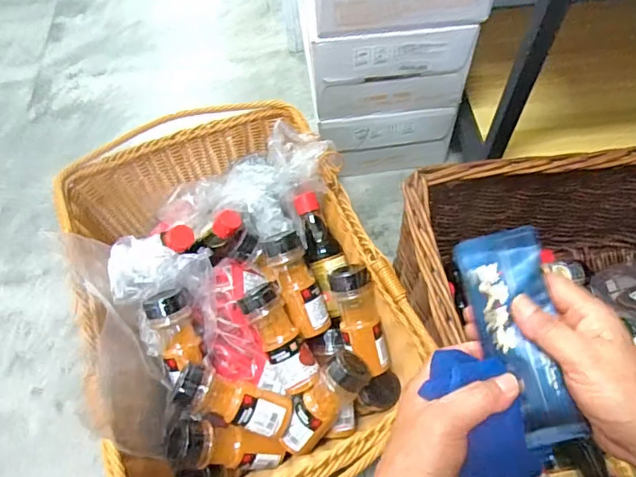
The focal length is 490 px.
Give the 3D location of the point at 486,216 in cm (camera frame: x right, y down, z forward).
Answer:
(24.6, -3.2, 70.9)

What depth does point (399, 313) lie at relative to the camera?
1.750 ft

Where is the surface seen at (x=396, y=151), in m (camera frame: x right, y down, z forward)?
(0.141, -0.157, 0.881)

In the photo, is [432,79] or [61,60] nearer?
[432,79]

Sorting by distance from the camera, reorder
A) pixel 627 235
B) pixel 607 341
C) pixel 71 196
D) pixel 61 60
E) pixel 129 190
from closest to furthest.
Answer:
pixel 607 341 < pixel 71 196 < pixel 129 190 < pixel 627 235 < pixel 61 60

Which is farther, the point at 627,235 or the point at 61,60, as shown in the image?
the point at 61,60

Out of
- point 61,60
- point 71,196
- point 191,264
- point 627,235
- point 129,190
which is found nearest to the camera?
point 191,264

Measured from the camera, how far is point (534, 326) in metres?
0.32

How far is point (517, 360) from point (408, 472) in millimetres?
104

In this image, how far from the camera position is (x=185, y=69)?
115.2cm

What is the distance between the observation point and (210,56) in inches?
45.92

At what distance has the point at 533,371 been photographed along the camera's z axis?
0.32 m

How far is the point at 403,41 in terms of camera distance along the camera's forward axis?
682mm

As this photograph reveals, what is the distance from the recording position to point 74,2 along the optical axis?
3.983 ft

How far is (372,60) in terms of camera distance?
2.299ft

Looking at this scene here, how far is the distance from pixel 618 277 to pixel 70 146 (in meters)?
1.04

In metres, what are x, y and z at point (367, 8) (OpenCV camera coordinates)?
(0.064, -0.296, 0.631)

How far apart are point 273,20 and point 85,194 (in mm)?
720

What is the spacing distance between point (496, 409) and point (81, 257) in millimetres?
469

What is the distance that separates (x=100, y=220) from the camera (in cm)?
70.6

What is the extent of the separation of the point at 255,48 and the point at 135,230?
0.62m

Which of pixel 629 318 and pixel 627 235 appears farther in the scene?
pixel 627 235

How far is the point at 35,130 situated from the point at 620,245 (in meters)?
1.12
